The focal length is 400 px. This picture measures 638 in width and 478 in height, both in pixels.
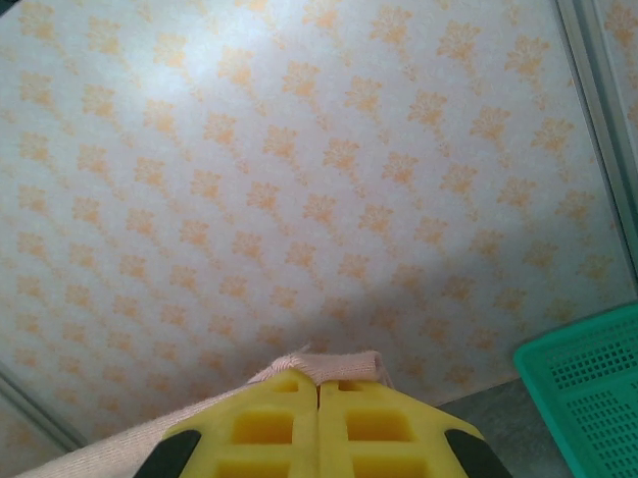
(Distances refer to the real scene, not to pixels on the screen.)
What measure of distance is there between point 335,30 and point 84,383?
86.3cm

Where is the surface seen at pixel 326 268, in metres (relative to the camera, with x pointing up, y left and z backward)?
(-0.052, -0.013, -0.699)

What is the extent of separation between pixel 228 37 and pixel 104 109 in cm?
22.5

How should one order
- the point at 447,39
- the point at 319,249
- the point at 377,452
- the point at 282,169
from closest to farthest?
1. the point at 377,452
2. the point at 447,39
3. the point at 282,169
4. the point at 319,249

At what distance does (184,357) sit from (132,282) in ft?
0.618

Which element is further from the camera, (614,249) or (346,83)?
(614,249)

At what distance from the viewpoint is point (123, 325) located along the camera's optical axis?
78.5 centimetres

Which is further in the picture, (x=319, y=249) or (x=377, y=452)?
(x=319, y=249)

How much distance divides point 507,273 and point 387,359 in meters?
0.275

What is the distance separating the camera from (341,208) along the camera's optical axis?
65.0 centimetres

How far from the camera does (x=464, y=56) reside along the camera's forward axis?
543mm

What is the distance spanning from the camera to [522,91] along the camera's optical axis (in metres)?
0.557

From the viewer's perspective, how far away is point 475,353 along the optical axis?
75.1 cm

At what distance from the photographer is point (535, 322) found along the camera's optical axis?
0.715 m

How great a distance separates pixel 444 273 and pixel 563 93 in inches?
12.76

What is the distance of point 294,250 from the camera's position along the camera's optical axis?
2.258 ft

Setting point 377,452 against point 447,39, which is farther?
point 447,39

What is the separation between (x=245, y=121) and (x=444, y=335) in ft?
1.692

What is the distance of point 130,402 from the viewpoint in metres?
0.875

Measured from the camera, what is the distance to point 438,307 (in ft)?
2.350

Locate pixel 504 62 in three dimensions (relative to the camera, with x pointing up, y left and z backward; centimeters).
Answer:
(24.4, -25.7, -54.3)

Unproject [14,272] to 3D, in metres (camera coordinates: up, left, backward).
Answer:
(-0.063, 0.572, -0.747)

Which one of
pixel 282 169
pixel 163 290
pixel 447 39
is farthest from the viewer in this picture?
pixel 163 290
